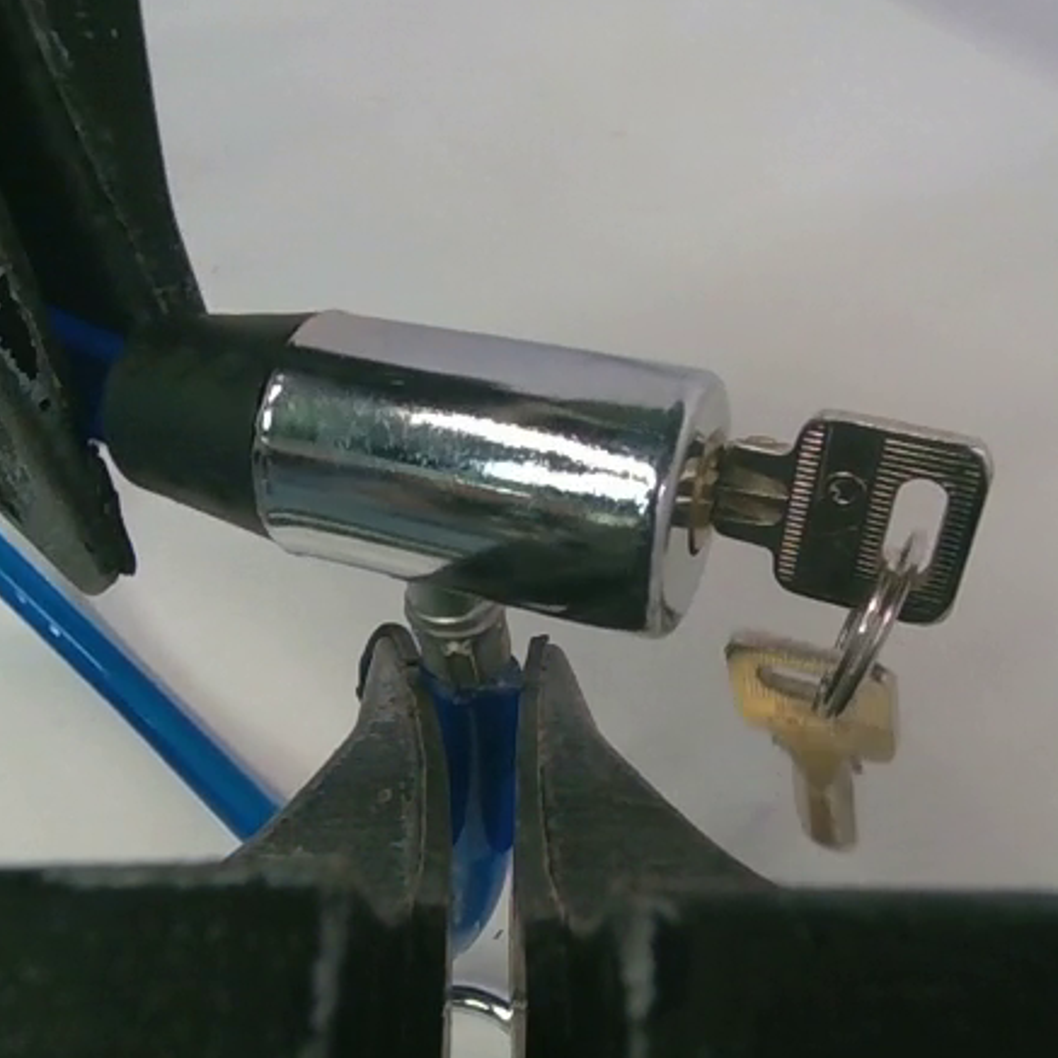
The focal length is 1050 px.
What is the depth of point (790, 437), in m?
0.371
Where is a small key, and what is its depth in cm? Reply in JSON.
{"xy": [802, 499], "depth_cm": 9.0}
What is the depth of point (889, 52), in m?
0.574
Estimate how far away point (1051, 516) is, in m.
0.355
